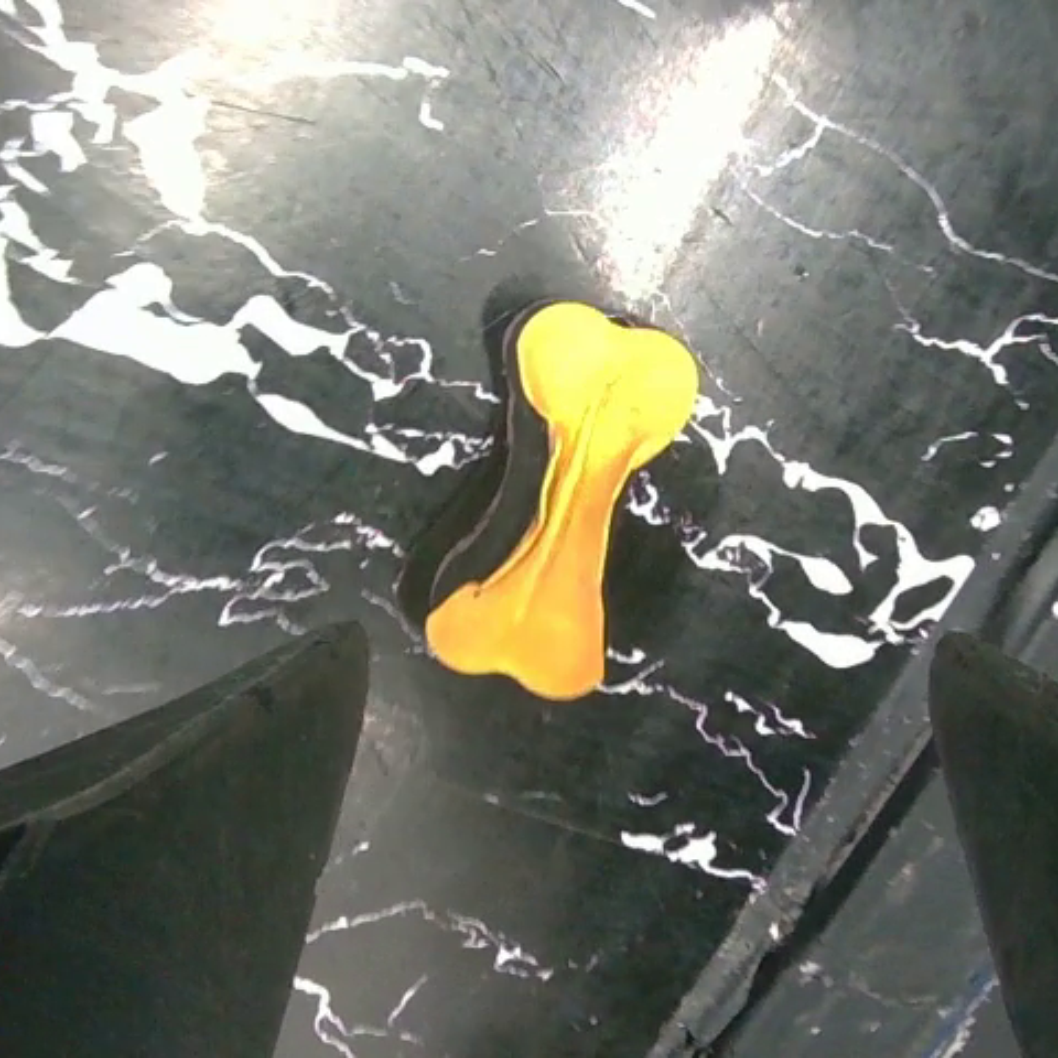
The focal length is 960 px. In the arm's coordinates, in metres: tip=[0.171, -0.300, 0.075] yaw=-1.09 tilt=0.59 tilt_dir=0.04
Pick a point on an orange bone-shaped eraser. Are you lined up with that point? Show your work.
Orange bone-shaped eraser: pixel (560, 497)
Spot straight below the gripper: (596, 576)
Error right in the image ≈ -0.006 m
Error up in the image ≈ 0.015 m
Image right, in the arm's axes = (cos(yaw), sin(yaw)) = (cos(-1.09), sin(-1.09)) = (0.462, -0.887)
Image up, in the arm's axes = (-sin(yaw), cos(yaw)) = (0.887, 0.462)
Move = error right · image right + error up · image up = -0.006 · (0.462, -0.887) + 0.015 · (0.887, 0.462) = (0.011, 0.012) m
Goal = tip + move = (0.171, -0.300) + (0.011, 0.012) = (0.182, -0.288) m
Length of the move = √(0.011² + 0.012²) = 0.016 m
Lined up (within 0.02 m)? 0.016 < 0.02, so yes
